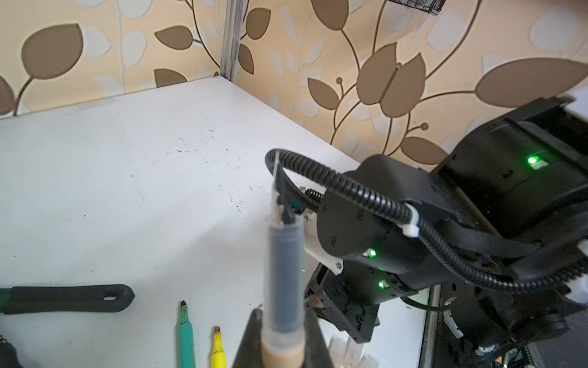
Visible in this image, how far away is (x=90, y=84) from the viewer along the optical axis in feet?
1.610

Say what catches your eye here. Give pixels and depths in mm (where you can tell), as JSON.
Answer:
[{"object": "round black cover", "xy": [345, 230], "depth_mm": 161}, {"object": "gold-brown pen", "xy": [282, 268]}]

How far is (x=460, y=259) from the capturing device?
0.149m

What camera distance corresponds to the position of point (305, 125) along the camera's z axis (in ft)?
2.441

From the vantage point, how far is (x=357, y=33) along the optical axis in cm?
57.7

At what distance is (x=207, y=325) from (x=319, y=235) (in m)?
0.187

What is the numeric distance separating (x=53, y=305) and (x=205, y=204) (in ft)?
0.660

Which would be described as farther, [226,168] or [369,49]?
[369,49]

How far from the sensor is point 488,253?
0.506 ft

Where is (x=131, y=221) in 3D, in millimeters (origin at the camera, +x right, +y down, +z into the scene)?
(-225, 48, 331)

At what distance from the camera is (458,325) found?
0.346m

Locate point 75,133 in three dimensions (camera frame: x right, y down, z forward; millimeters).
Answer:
(-377, -81, 408)

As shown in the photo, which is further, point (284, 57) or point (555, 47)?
point (284, 57)

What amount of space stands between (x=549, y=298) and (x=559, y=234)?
0.581 ft

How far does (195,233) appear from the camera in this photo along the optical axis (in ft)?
1.139

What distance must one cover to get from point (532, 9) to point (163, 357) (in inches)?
27.88

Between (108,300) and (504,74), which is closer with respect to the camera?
(108,300)

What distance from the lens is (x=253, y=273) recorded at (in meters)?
0.334
